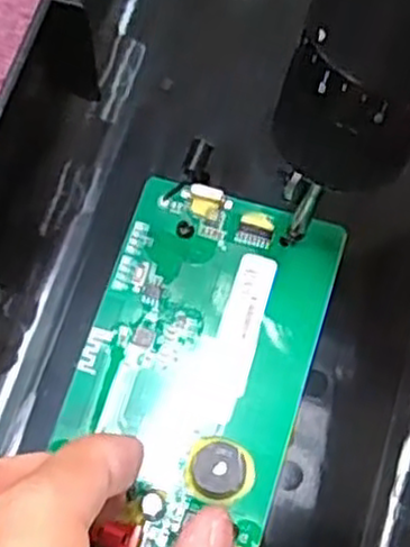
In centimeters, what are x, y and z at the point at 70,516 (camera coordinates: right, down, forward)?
(-2.4, 4.3, 13.8)

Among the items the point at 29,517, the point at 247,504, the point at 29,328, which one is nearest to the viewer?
the point at 29,517

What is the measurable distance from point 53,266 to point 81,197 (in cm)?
2.4

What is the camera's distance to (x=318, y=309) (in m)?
0.222

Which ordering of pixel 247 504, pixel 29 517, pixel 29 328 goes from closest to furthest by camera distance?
1. pixel 29 517
2. pixel 247 504
3. pixel 29 328

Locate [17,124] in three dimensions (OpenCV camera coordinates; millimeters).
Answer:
(-56, -44, 246)

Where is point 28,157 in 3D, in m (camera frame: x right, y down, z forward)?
(-0.053, -0.034, 0.244)

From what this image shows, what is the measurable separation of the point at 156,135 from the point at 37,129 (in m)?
0.036

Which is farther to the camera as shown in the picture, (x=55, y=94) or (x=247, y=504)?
(x=55, y=94)

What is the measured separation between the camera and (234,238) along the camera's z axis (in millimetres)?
231

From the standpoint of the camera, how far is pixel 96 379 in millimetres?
213

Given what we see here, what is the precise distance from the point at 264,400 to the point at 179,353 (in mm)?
27

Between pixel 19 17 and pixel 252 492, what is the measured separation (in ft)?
0.575

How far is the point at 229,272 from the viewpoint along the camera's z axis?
0.744 ft

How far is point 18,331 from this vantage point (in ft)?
0.729

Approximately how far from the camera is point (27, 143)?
0.805 feet

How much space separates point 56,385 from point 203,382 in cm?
4.1

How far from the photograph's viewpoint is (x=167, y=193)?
0.238 metres

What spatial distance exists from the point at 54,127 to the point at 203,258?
0.208 ft

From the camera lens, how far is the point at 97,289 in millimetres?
232

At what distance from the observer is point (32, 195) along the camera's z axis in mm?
241

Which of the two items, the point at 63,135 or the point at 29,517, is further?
the point at 63,135
